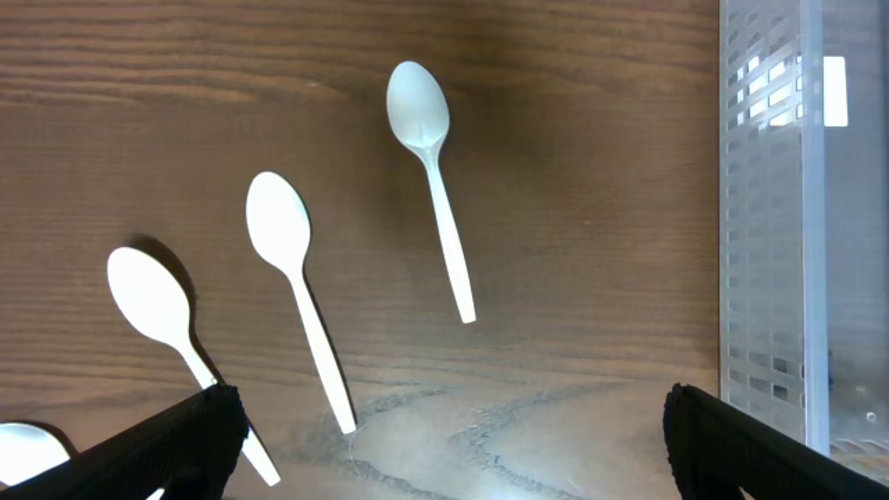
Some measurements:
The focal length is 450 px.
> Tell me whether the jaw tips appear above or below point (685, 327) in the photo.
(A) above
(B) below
B
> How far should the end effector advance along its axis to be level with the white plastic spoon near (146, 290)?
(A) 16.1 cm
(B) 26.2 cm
A
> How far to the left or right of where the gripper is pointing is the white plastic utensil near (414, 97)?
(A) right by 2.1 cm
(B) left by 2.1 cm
B
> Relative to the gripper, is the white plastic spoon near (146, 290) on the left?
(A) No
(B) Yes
B
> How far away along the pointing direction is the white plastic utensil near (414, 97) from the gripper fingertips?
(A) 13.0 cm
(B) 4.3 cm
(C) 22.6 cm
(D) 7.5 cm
C
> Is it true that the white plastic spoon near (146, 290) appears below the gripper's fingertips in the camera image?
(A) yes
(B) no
B
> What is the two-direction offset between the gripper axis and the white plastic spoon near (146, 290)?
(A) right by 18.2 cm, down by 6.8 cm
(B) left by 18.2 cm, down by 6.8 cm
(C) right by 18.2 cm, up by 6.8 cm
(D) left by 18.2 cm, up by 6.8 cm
B
